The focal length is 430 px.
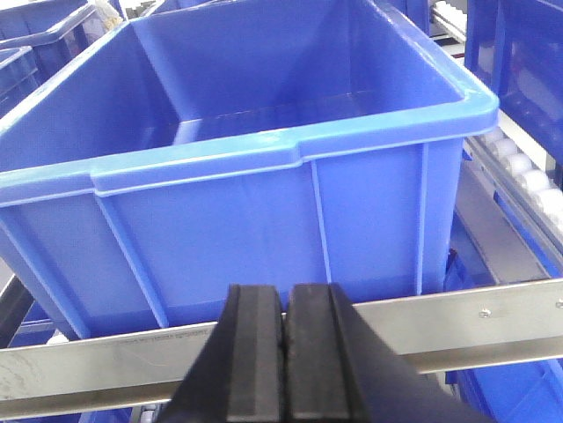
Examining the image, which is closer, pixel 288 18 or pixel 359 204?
pixel 359 204

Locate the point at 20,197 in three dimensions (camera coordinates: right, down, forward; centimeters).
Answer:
(-15.8, 0.1, 26.6)

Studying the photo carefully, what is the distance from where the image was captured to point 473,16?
2.039ft

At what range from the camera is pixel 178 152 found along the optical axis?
10.07 inches

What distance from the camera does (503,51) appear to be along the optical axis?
55.6 centimetres

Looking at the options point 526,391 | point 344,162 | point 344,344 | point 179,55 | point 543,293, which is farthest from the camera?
point 179,55

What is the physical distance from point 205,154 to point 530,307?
0.879 feet

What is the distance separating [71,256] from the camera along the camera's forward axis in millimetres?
306

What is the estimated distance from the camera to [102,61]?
1.737ft

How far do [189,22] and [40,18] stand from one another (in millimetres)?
488

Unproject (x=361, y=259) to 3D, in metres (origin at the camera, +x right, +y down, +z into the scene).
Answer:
(0.058, 0.046, 0.316)

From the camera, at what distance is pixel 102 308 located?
0.34m

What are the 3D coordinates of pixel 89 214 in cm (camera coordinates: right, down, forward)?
(-12.3, 1.2, 28.2)

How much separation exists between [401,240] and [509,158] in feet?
0.93

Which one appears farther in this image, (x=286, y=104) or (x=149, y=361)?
(x=286, y=104)

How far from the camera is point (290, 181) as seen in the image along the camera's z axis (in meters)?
0.27

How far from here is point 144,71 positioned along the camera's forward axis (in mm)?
662

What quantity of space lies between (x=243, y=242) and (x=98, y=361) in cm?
16.3

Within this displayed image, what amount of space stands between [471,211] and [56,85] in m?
0.41

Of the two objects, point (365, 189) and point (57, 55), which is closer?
point (365, 189)

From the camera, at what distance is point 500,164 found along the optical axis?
519 millimetres

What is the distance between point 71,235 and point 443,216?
252mm

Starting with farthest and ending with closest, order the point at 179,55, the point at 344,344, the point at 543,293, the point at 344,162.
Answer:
the point at 179,55, the point at 543,293, the point at 344,162, the point at 344,344
